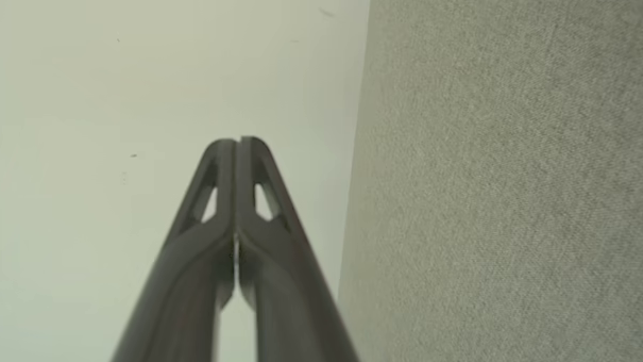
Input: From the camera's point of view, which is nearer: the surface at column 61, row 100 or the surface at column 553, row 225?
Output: the surface at column 553, row 225
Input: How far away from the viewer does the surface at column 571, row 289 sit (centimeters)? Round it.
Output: roughly 21 cm
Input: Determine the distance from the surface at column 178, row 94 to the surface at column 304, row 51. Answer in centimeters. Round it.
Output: roughly 15 cm
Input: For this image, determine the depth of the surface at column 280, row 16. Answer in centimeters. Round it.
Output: roughly 54 cm
